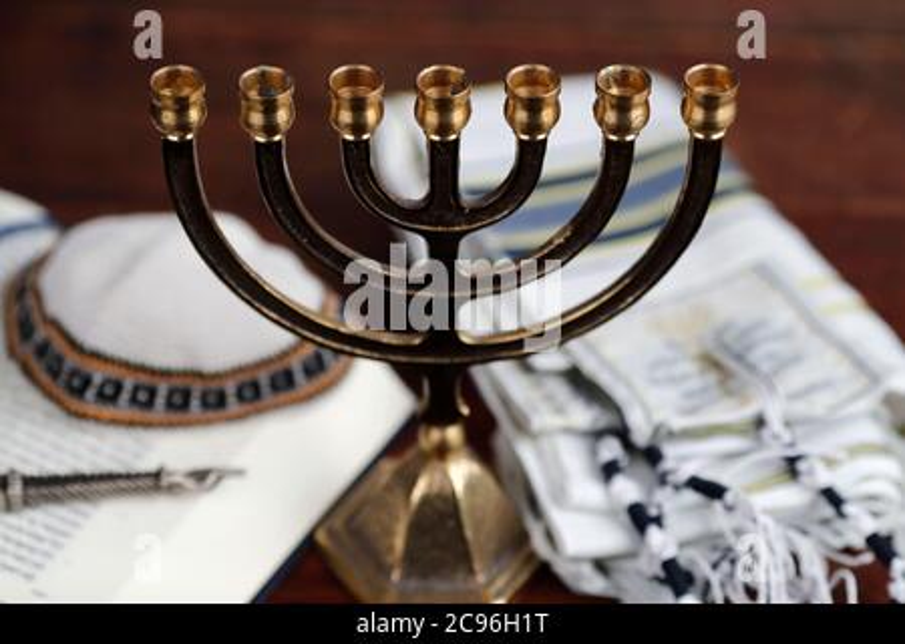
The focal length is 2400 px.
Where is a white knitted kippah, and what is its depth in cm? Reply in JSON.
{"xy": [161, 327], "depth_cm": 109.8}
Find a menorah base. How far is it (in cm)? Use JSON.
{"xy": [429, 532], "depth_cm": 103.1}
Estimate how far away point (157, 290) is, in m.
1.108
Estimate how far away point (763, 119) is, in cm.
130.1
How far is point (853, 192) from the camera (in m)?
1.244
